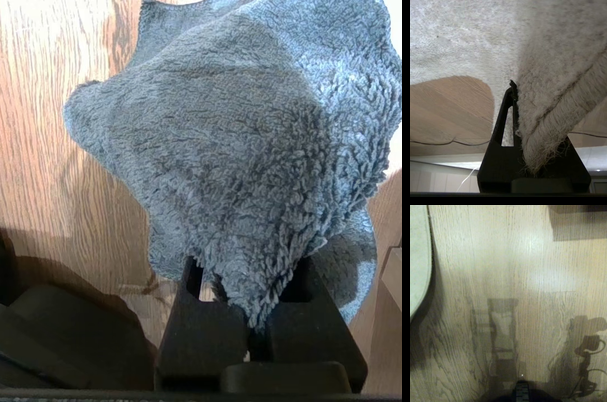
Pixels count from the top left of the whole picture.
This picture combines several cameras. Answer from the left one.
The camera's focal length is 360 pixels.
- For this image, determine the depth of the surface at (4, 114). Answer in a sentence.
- The camera is 45.6 centimeters from the surface at (4, 114).
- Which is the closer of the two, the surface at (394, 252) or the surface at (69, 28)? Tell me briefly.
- The surface at (69, 28), it seems.
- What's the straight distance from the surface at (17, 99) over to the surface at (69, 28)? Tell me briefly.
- Somewhere around 10.9 centimeters.
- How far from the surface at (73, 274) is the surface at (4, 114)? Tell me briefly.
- About 24.6 centimeters apart.
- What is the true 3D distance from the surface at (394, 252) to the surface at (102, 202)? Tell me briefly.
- About 40.1 centimeters, straight-line.
